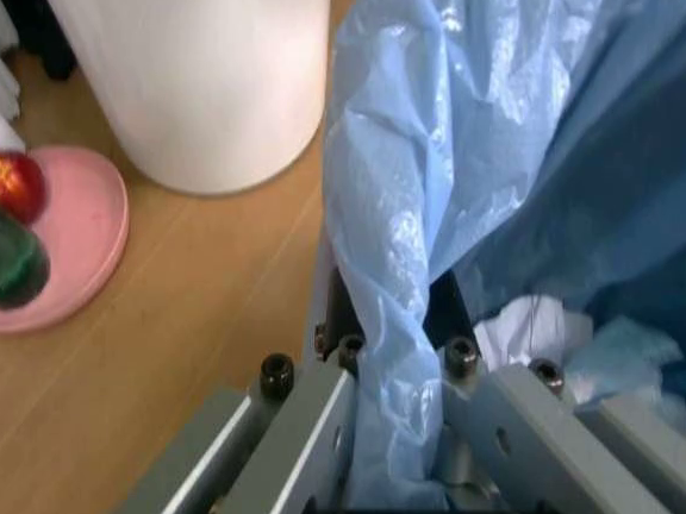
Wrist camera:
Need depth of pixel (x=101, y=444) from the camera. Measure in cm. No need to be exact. About 43 centimetres.
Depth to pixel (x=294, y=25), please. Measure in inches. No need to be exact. About 18 inches.
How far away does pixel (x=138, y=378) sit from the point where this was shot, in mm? About 464 millimetres.
